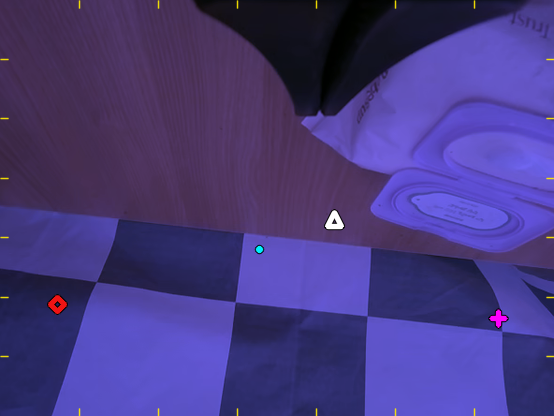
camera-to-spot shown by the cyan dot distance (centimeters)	44.1
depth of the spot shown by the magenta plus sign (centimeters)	42.6
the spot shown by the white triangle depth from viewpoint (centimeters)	39.8
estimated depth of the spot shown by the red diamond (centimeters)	38.4
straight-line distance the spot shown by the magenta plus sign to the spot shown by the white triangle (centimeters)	23.1
